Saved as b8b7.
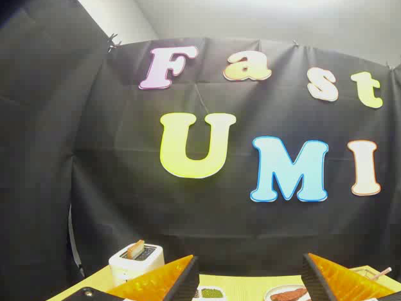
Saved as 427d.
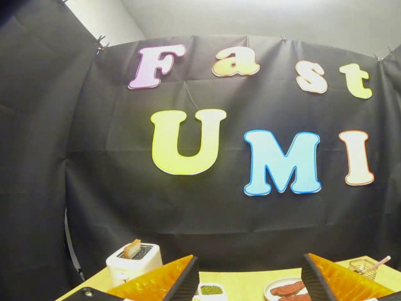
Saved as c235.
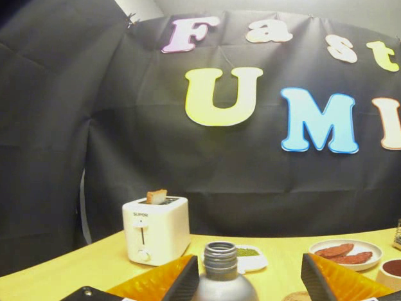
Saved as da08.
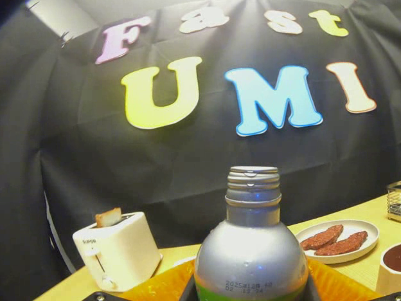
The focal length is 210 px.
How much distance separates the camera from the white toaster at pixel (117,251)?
Approx. 32.5 cm.

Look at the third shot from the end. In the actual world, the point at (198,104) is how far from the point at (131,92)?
Approx. 34.5 cm.

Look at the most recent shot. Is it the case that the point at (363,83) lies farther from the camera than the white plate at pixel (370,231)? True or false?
True.

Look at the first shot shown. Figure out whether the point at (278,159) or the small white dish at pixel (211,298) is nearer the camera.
The small white dish at pixel (211,298).

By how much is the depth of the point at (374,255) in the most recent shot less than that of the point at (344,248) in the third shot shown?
17.0 cm.

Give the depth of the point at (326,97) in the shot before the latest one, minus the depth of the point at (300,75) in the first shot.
-16.5 cm.

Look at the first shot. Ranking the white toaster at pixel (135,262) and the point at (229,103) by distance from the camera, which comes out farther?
The point at (229,103).

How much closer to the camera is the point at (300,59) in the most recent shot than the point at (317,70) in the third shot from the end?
17.4 cm.

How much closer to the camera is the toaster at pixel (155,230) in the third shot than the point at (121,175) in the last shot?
27.3 cm.

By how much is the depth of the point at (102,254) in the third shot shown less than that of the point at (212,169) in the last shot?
19.3 cm.

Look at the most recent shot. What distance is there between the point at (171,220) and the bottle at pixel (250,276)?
Approx. 61.0 cm.

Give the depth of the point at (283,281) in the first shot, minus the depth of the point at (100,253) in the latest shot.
22.6 cm.

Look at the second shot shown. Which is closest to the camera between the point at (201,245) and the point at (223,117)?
The point at (201,245).

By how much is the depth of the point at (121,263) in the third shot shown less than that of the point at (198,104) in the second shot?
46.8 cm.

